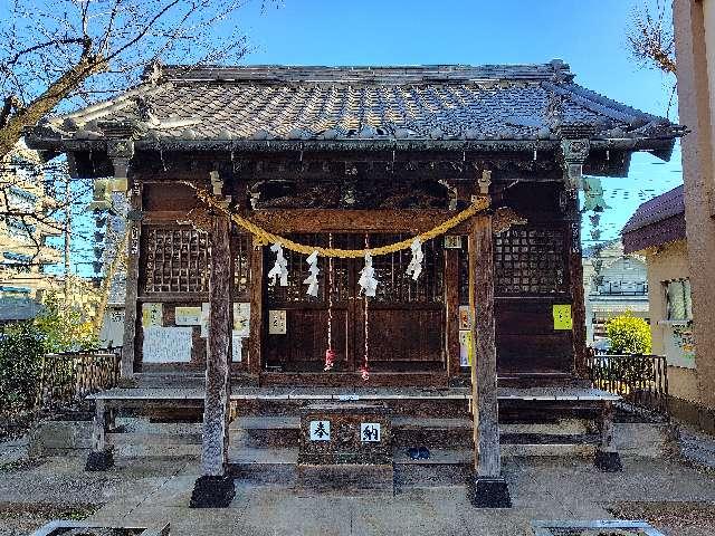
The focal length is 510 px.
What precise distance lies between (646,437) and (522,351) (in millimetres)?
2668

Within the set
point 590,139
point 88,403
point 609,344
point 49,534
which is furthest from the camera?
point 609,344

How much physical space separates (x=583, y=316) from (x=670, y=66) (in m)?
12.7

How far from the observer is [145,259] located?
361 inches

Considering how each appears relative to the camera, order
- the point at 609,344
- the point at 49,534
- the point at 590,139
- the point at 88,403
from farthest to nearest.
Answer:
the point at 609,344 → the point at 88,403 → the point at 590,139 → the point at 49,534

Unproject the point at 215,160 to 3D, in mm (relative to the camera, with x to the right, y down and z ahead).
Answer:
(-1829, -1384, 6578)

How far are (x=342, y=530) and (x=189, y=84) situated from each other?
9523 mm

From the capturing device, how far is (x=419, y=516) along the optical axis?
6.27 meters

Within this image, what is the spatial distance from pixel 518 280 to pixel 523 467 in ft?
10.2

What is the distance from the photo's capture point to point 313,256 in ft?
24.4

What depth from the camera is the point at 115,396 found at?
27.1 feet

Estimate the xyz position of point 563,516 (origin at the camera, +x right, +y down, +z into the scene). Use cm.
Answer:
(254, 306, 630)

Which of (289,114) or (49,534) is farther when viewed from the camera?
(289,114)

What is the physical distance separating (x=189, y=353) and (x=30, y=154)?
14.9 meters

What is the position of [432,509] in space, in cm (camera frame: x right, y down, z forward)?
(95, 306, 647)

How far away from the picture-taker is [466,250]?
9.03m

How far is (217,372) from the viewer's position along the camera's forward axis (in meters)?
6.91

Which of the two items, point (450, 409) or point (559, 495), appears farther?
point (450, 409)

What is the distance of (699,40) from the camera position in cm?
1242

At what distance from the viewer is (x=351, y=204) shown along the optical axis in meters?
7.50

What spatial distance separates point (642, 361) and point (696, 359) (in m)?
1.29

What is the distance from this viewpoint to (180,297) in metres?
9.14

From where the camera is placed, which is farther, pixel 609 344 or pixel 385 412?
pixel 609 344
